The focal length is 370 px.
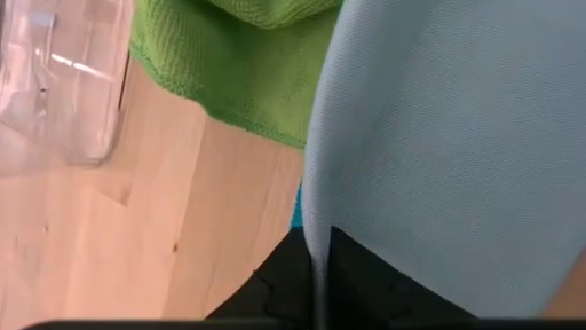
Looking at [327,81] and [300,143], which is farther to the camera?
[300,143]

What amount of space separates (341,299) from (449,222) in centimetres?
4.8

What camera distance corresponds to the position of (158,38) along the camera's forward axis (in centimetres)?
12.7

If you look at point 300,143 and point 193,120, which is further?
point 193,120

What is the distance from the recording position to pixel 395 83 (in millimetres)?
111

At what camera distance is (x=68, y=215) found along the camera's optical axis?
0.250 m

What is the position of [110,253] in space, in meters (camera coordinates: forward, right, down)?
(0.225, -0.114, 0.055)

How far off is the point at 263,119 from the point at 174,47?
46mm

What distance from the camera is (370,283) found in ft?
0.230

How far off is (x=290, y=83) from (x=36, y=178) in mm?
231

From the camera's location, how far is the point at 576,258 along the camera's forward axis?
4.19 inches

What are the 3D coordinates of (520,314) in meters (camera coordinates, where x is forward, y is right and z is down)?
(0.111, 0.068, 0.045)

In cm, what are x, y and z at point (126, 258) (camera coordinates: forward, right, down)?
(21.7, -10.0, 5.6)

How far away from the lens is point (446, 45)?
0.110 m

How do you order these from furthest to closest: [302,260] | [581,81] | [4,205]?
1. [4,205]
2. [581,81]
3. [302,260]

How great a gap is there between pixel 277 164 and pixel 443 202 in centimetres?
7.4

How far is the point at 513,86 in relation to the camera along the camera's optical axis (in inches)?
4.18

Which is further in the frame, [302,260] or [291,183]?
[291,183]

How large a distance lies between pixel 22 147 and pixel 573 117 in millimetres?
342

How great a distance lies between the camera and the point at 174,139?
19.6 centimetres

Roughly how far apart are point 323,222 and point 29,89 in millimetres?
286

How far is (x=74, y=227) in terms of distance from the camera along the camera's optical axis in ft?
0.805

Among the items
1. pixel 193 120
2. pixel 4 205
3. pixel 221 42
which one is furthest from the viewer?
pixel 4 205
